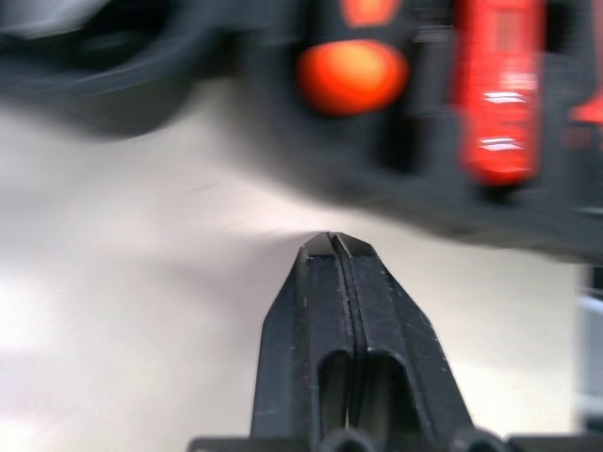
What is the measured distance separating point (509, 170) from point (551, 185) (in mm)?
15

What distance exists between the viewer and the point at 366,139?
0.102m

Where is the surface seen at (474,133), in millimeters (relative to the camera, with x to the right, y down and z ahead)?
(49, -27, 105)

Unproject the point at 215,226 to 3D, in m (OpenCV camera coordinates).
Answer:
(-0.022, 0.000, 0.097)

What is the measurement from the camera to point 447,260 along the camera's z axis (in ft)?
0.335

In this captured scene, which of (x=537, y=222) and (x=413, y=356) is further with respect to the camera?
(x=537, y=222)

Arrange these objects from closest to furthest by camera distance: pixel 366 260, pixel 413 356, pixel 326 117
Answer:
pixel 413 356
pixel 366 260
pixel 326 117

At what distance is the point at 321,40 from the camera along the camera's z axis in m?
0.099

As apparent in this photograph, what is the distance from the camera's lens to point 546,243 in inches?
4.18

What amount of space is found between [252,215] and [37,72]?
2.38 inches

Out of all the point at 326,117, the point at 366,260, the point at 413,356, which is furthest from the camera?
the point at 326,117

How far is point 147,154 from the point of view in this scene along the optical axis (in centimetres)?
9.5

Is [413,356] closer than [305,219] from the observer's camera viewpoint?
Yes

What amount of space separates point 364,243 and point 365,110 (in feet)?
0.121

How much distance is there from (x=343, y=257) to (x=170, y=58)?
0.215ft

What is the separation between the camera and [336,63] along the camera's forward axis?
98mm

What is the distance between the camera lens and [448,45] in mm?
111

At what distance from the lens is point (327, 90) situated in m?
0.100

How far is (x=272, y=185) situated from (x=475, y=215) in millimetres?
56

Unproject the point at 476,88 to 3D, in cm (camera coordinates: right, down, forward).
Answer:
(5.0, -4.0, 10.6)

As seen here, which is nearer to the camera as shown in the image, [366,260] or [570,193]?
[366,260]

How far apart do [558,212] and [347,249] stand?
66mm

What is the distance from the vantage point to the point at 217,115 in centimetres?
9.8
